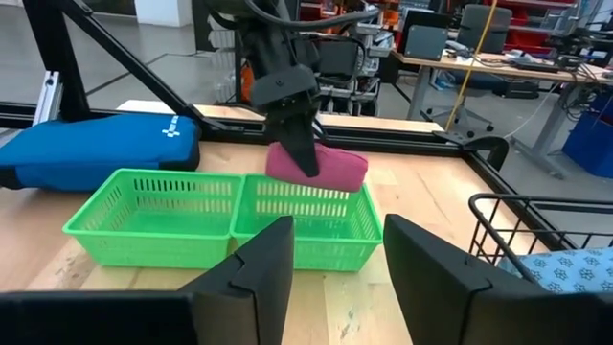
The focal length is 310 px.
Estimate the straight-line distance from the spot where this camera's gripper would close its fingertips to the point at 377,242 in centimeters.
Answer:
20.2

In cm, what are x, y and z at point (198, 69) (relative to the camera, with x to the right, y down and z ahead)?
(-124.6, -118.8, 349.1)

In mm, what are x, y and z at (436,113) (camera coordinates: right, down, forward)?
(1269, -601, 3053)

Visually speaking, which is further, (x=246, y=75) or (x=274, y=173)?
(x=246, y=75)

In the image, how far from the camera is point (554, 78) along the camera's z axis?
2.02m

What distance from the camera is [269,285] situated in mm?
68

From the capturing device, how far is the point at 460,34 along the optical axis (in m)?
2.81

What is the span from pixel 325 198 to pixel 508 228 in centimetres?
26.1

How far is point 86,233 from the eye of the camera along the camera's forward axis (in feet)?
0.90

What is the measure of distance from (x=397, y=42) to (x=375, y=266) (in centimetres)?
201.2

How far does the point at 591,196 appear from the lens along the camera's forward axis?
84.98 inches

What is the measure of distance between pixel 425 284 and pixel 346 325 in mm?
235

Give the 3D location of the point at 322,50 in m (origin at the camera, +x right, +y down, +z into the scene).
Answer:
(0.014, -0.126, 0.314)

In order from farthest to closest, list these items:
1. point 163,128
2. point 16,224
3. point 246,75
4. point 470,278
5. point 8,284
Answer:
point 246,75 > point 163,128 > point 16,224 > point 8,284 > point 470,278

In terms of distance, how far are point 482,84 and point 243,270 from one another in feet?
10.53

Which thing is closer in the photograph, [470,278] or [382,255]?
[470,278]

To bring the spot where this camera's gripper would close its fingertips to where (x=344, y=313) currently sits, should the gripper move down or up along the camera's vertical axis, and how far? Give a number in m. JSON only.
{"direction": "down", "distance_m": 0.114}

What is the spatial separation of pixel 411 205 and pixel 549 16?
14.605 feet

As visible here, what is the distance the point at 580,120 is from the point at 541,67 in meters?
0.92

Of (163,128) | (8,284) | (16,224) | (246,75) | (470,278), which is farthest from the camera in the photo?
(246,75)

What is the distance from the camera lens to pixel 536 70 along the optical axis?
2051 millimetres

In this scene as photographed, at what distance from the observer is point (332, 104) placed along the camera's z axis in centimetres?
222.2

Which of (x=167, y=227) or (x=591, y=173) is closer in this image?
(x=167, y=227)

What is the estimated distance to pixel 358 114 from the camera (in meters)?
2.25

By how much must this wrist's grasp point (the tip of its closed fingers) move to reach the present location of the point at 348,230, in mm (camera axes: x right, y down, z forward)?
(39, 52, 275)

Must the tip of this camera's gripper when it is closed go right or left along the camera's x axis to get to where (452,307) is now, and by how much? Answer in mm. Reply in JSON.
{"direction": "right", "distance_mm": 19}

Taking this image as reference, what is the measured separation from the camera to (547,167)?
7.988 feet
